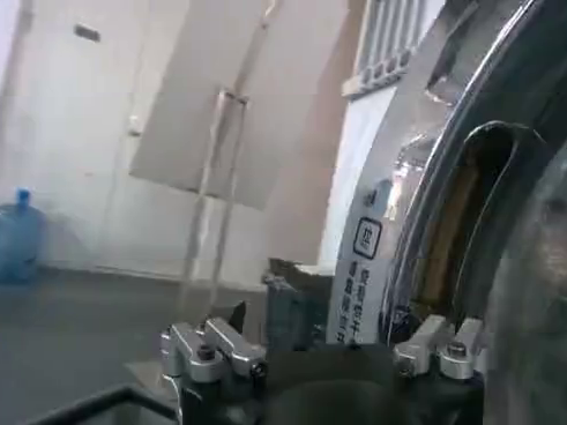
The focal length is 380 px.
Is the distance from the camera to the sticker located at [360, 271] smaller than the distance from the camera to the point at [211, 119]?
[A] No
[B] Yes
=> B
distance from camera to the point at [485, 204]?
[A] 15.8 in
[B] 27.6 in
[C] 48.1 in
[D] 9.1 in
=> D
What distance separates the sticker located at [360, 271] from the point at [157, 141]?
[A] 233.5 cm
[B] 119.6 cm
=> B
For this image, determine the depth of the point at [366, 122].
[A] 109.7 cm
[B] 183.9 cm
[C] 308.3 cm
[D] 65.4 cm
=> B
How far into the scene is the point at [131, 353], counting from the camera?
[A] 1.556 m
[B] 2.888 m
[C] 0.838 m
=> A
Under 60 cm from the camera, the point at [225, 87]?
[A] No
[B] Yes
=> A
